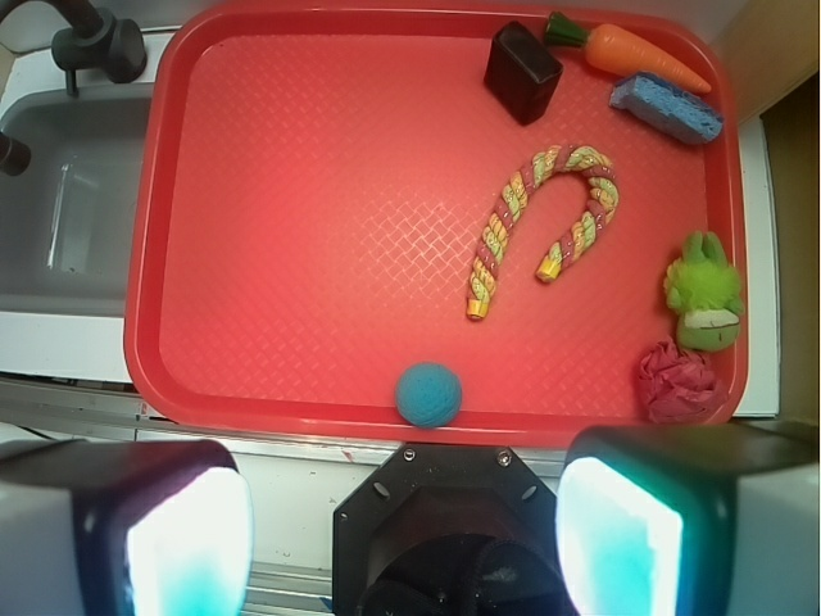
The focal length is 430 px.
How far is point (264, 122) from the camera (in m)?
0.30
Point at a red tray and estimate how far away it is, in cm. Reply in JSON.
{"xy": [331, 148], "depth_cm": 29.7}
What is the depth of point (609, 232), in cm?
28.3
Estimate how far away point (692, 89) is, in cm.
27.3
